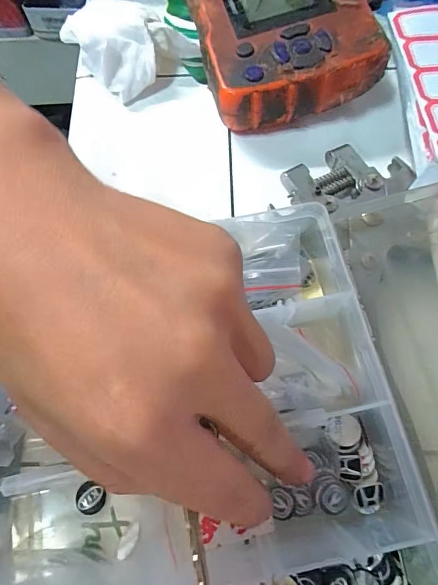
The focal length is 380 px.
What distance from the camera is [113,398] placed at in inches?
3.33

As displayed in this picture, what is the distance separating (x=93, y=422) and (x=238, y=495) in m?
0.049

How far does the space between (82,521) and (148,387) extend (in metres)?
0.121

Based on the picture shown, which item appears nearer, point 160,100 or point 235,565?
point 235,565

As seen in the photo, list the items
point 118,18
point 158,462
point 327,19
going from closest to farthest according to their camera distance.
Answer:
point 158,462 → point 327,19 → point 118,18

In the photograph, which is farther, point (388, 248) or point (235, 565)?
point (388, 248)

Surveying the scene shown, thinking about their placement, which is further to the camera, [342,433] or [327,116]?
[327,116]

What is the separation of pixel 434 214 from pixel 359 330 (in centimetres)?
7.7

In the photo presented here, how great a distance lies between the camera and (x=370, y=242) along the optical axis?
0.188m

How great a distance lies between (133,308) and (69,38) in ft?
0.748

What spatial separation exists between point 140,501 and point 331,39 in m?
0.251

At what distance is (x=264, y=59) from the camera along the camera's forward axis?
205 millimetres

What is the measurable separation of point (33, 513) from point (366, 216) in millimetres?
207

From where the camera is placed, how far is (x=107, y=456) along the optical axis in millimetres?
88

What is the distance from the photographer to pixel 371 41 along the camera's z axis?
0.659 ft

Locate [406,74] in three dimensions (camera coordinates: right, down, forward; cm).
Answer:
(10.9, -12.6, 21.9)

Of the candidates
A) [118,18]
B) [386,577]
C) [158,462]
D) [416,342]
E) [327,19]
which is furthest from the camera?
[118,18]

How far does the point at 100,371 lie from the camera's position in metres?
0.086

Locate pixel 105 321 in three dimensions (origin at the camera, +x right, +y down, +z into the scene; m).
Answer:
(-0.027, 0.007, 0.091)

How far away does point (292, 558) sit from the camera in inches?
5.99

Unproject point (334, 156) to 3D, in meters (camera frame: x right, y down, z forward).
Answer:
(0.066, -0.078, 0.215)

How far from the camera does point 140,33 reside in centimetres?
22.7

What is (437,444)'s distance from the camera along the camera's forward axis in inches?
6.83
